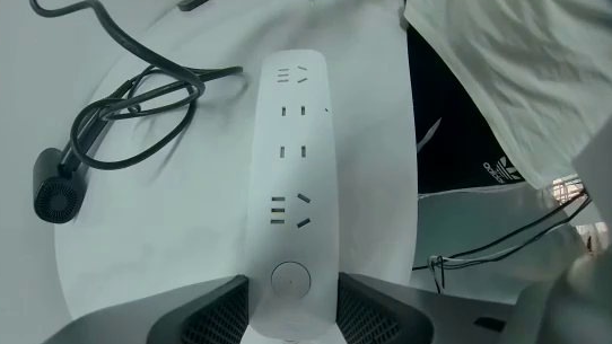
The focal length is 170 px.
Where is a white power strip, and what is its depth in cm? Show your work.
Position in the image: (291, 238)
Edges: (248, 195), (337, 195)
Apparent span = 337 − 248 = 89 px
True span ≈ 5.1 cm
Distance from the camera = focal length × true span / apparent span = 170 × 5.1 / 89 = 9.7 cm
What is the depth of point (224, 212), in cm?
13.4
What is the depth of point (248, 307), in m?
0.089
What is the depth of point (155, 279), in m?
0.131
